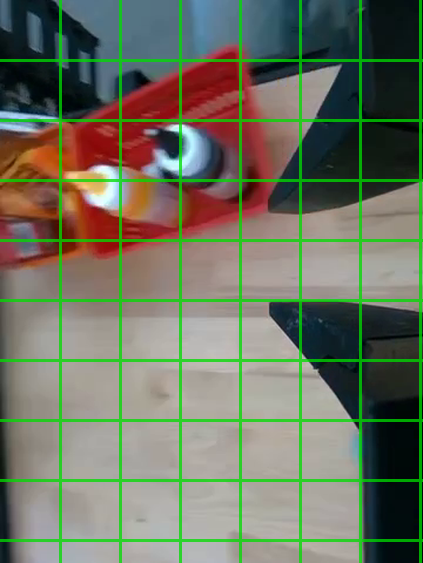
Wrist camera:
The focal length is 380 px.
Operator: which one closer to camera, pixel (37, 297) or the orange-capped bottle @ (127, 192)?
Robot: The orange-capped bottle @ (127, 192)
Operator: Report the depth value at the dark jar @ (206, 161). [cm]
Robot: 23.4 centimeters
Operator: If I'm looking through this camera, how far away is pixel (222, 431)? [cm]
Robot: 32.2 centimeters
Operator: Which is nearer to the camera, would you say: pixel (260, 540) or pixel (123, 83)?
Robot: Pixel (260, 540)
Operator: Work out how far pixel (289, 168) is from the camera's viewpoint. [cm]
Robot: 9.0 centimeters
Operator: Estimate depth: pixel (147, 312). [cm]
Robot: 35.3 centimeters
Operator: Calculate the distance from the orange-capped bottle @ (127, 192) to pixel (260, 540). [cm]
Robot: 29.7 centimeters
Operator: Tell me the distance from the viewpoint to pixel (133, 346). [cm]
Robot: 36.1 centimeters
